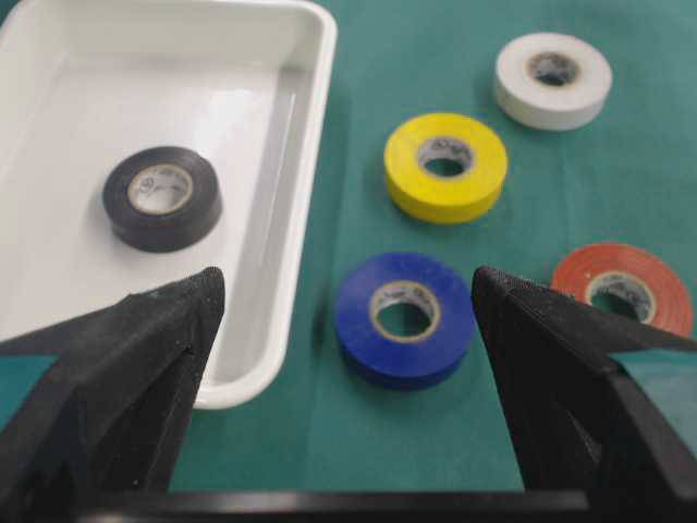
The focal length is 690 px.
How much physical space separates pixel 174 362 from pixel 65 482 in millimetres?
49

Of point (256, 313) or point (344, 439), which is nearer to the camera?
point (344, 439)

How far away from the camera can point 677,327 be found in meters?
0.359

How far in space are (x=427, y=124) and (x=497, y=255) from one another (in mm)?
97

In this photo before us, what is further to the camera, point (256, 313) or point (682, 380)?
point (256, 313)

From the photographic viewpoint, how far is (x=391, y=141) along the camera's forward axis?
0.434 meters

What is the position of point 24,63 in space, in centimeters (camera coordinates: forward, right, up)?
(47.1, -21.5, 13.2)

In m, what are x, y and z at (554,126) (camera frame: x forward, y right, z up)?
(0.458, 0.143, 0.086)

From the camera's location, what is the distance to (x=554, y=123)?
0.456 meters

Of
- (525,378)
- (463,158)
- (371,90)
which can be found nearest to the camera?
(525,378)

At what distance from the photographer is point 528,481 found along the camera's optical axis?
0.417ft

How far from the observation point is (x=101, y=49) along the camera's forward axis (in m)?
0.505

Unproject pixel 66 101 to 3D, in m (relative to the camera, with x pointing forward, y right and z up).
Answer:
(0.480, -0.189, 0.107)

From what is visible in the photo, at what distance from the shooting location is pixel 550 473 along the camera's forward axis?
123 mm

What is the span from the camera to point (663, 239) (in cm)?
41.2

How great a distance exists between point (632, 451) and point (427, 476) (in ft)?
0.857

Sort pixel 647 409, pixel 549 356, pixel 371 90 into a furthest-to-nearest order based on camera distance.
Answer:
pixel 371 90
pixel 549 356
pixel 647 409

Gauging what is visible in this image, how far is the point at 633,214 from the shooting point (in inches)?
16.63

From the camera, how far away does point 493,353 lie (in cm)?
14.7

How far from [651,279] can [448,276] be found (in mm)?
111

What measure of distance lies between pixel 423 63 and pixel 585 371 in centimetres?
43.3

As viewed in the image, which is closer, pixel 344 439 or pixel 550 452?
pixel 550 452
